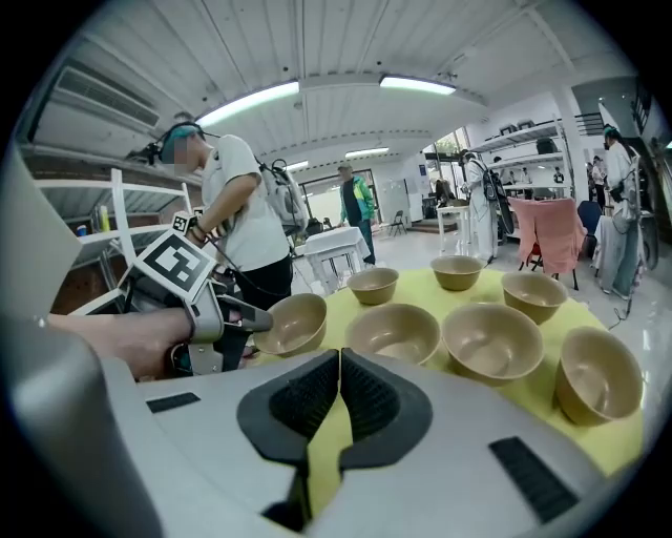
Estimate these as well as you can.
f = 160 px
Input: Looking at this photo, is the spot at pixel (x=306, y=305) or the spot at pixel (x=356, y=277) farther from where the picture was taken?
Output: spot at pixel (x=356, y=277)
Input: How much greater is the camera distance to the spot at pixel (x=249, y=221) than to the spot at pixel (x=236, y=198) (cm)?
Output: 9.0
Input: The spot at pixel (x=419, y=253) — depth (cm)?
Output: 294.9
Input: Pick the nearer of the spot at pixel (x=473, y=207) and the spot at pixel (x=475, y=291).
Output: spot at pixel (x=475, y=291)
